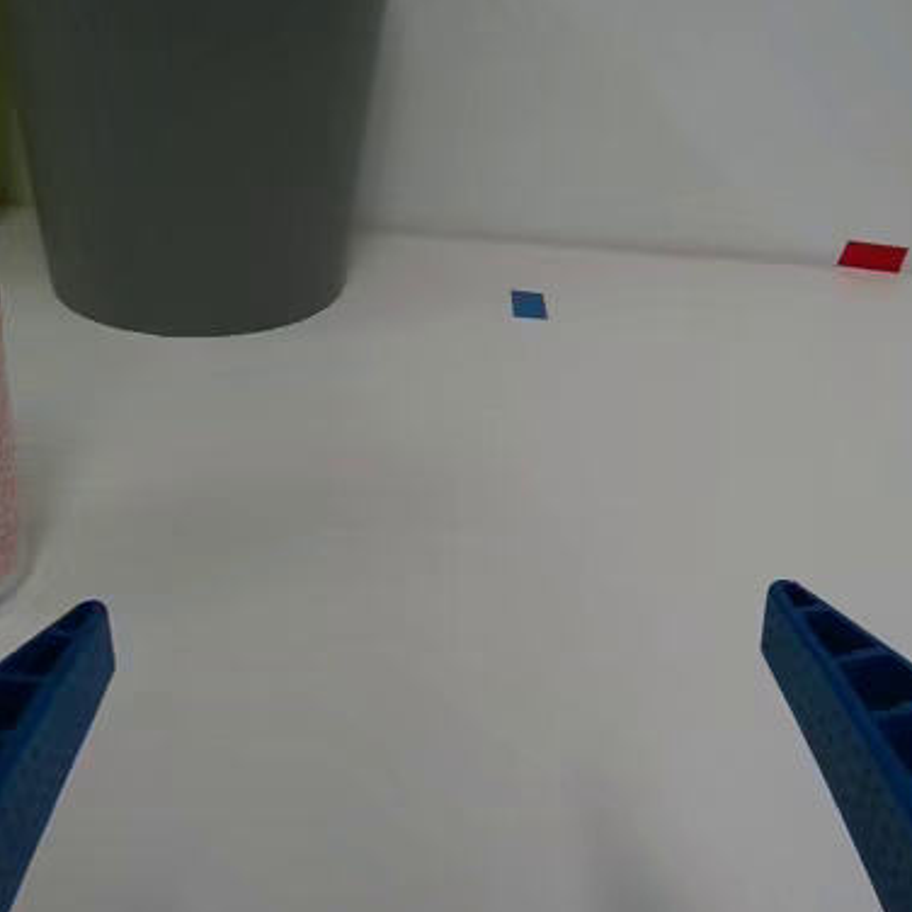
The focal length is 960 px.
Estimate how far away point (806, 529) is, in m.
0.36
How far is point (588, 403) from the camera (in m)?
0.44
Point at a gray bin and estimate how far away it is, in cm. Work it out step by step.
Location: (190, 54)
Edge pixels: (5, 49), (366, 91)
Size in pixels = sqrt((366 - 5)**2 + (91 - 49)**2) = 363 px
Real size ~ 16.3 cm
Distance = focal length * real size / size in pixels = 960 * 16.3 / 363 = 43.1 cm
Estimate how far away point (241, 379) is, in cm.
42.9
